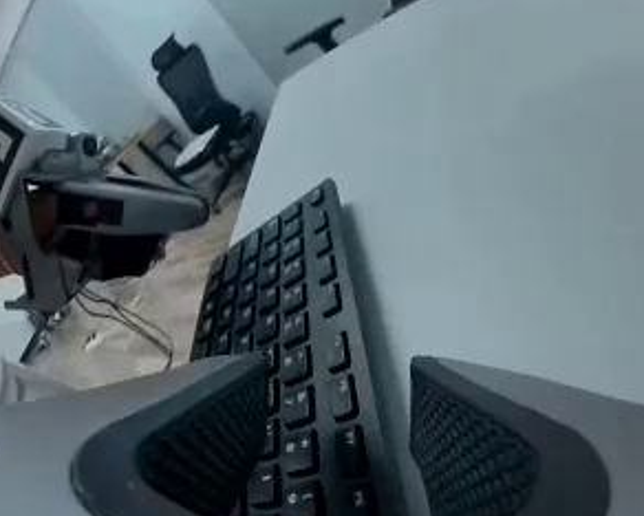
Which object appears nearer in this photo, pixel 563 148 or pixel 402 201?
pixel 563 148

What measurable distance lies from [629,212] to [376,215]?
0.464 feet

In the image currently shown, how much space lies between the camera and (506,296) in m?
0.13

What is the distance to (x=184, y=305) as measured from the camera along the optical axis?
5.553 feet

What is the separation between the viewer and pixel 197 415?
0.09 metres

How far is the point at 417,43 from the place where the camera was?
338 mm

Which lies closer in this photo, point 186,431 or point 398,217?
point 186,431

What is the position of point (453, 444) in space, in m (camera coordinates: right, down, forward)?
(0.035, 0.054, 0.086)

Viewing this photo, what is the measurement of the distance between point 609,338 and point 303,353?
0.13 m

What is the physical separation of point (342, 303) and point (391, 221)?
6.5 cm

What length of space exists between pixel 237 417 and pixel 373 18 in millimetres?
2177

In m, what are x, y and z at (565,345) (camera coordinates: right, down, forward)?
(0.089, 0.036, 0.106)

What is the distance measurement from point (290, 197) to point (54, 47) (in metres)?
3.12

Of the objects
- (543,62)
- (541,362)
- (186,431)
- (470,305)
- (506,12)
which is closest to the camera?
(186,431)

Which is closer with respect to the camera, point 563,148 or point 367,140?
point 563,148

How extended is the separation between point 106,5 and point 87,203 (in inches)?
102.83

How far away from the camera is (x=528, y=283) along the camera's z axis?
0.419 feet

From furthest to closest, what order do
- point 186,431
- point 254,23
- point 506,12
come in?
point 254,23, point 506,12, point 186,431

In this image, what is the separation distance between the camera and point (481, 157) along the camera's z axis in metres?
0.18

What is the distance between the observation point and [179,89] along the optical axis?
5.738 ft

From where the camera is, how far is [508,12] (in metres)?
0.26

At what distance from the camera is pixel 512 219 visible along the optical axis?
0.15m

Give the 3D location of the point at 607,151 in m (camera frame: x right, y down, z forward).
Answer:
(0.146, -0.049, 0.128)
